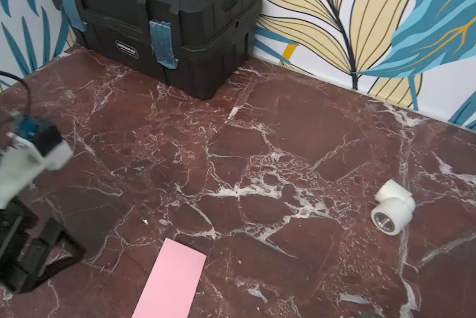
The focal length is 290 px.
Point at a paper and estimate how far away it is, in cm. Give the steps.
Location: (165, 300)
Endpoints: (142, 291), (189, 310)
Apparent span = √((189 − 142)² + (310 − 291)²) = 51 px
Real span ≈ 6.5 cm
Depth = focal length × real span ÷ apparent span = 290 × 6.5 ÷ 51 = 37.0 cm
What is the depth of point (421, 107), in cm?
54.2
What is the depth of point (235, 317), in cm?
34.5
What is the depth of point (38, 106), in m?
0.597
